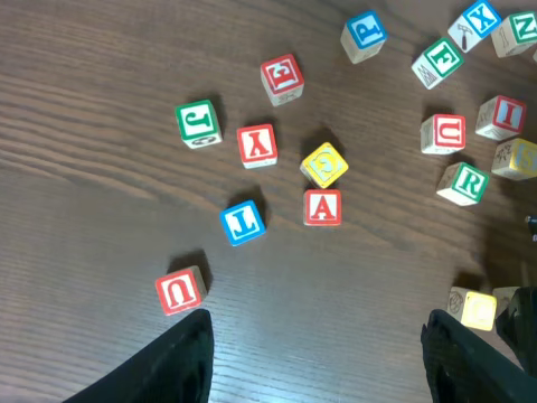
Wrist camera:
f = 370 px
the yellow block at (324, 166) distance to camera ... 313mm
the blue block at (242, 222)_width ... 30mm
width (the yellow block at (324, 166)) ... 33mm
